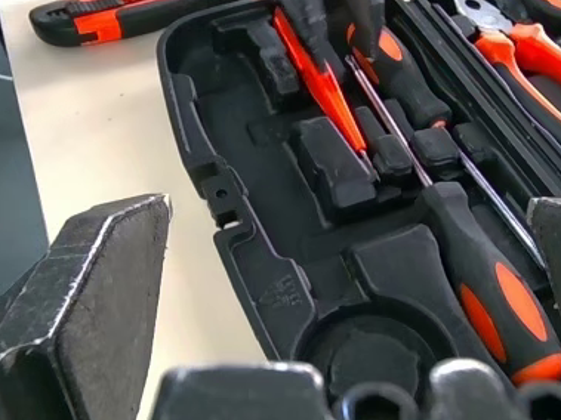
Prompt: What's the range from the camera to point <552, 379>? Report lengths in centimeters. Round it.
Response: 19 cm

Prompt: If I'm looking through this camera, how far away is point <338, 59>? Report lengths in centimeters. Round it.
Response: 29 cm

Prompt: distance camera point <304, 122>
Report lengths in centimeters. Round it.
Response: 26 cm

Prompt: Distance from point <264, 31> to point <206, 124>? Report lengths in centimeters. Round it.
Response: 6 cm

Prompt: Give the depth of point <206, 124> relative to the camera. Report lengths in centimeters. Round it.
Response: 27 cm

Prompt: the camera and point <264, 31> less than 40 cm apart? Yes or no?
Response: yes

